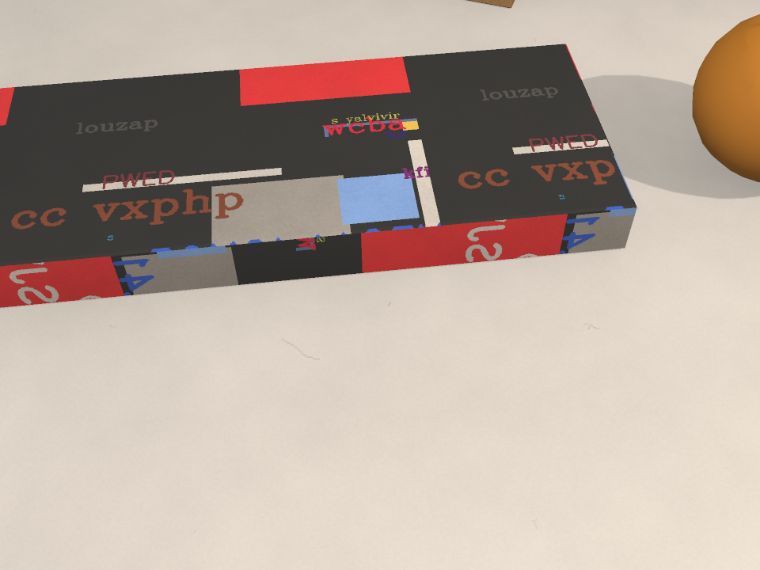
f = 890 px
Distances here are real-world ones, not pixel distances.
the point at 521,425 distance from the point at 11,127 ... 8 inches.
range to the point at 378,207 ... 11 inches.
the point at 11,127 z-depth ... 12 inches.
d(the point at 232,366, the point at 378,207) ... 3 inches.
